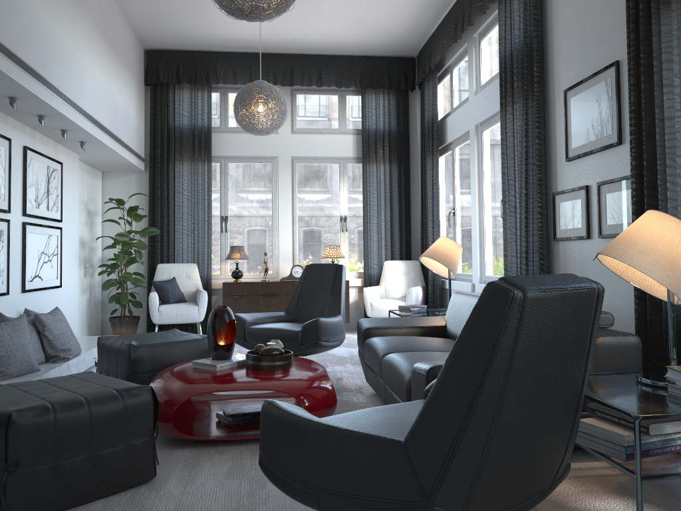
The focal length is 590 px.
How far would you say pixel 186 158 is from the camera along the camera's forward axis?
680 centimetres

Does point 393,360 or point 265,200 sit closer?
point 393,360

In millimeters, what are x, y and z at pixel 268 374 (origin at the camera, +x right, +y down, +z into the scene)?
(-351, 696, 2869)

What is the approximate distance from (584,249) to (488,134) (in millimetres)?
1991

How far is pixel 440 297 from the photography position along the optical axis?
633 cm

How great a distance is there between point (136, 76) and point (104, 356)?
3.72 m

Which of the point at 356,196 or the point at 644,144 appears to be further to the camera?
the point at 356,196

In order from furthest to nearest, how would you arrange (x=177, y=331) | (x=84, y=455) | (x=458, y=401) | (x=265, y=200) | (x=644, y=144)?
(x=265, y=200) → (x=177, y=331) → (x=644, y=144) → (x=84, y=455) → (x=458, y=401)

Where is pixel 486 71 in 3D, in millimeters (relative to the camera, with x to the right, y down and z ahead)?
(1330, -1460, 5367)

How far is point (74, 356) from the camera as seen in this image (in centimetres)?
430

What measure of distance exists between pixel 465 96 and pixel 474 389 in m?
5.02

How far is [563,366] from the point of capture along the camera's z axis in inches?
55.3

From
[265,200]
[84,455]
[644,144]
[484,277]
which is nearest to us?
[84,455]

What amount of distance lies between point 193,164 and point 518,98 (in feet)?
12.8

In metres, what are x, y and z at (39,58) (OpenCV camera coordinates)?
(-1.88, -1.08, 3.69)

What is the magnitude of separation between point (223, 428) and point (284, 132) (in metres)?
4.67

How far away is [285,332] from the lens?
419 centimetres

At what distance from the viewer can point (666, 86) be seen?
107 inches

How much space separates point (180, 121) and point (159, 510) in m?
5.44

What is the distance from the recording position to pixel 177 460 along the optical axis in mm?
2532

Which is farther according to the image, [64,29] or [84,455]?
[64,29]

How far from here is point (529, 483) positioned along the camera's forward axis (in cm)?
147

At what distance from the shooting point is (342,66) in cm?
704
